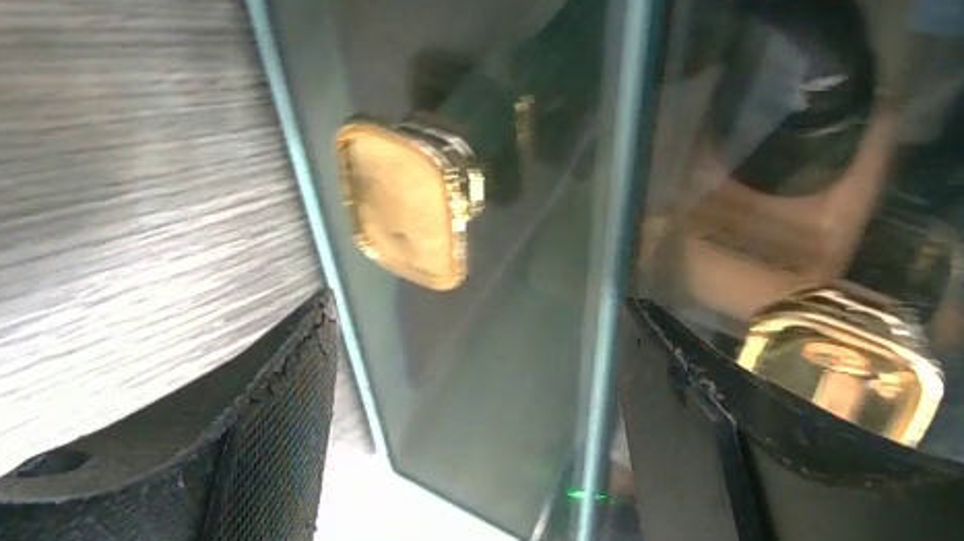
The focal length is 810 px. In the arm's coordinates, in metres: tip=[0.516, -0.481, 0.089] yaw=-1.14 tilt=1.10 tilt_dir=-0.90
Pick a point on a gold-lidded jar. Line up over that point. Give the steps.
Gold-lidded jar: pixel (834, 345)
Going straight down, the gripper lands at: (417, 285)
Offset right in the picture ≈ -0.001 m
Offset up in the picture ≈ 0.021 m (as if seen from straight overhead; perspective puts the point's pixel below the landing spot)
Picture right, in the arm's axes = (cos(yaw), sin(yaw)) = (cos(-1.14), sin(-1.14)) = (0.418, -0.909)
Picture up, in the arm's axes = (-sin(yaw), cos(yaw)) = (0.909, 0.418)
Move = offset right × picture right + offset up × picture up = -0.001 × (0.418, -0.909) + 0.021 × (0.909, 0.418) = (0.019, 0.010) m
New position = tip + move = (0.516, -0.481) + (0.019, 0.010) = (0.535, -0.471) m
Distance to move = √(0.019² + 0.010²) = 0.021 m
Lined up before the move (within 0.02 m)? 0.021 ≥ 0.02, so no
